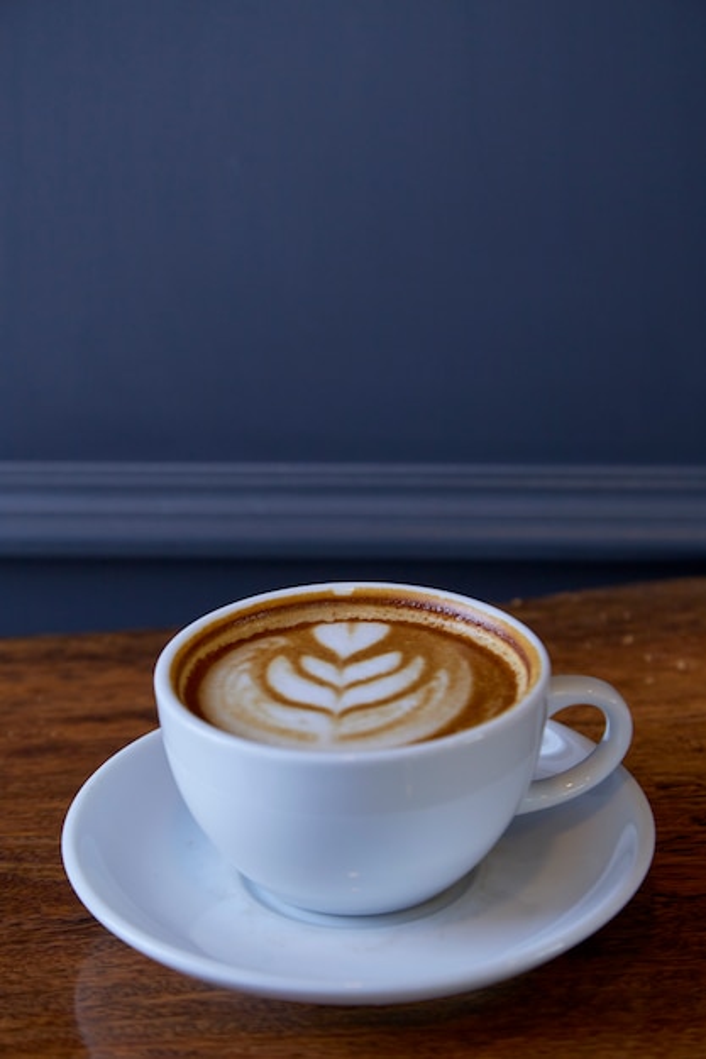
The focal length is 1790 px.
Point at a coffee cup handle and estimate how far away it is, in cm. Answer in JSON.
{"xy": [598, 755], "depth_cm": 49.7}
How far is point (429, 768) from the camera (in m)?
0.440
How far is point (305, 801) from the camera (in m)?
0.443
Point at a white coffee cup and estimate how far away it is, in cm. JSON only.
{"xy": [375, 789], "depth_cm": 43.9}
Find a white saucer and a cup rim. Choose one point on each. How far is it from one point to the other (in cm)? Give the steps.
White saucer: pixel (353, 956), depth ≈ 44.7 cm
Cup rim: pixel (353, 753), depth ≈ 44.0 cm
Difference across the image ≈ 5.2 cm
Depth difference = 44.7 - 44.0 = 0.7 cm
Distance = sqrt(difference across the image^2 + depth difference^2) = sqrt(5.2^2 + 0.7^2) = 5.2 cm
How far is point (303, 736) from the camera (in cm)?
46.5
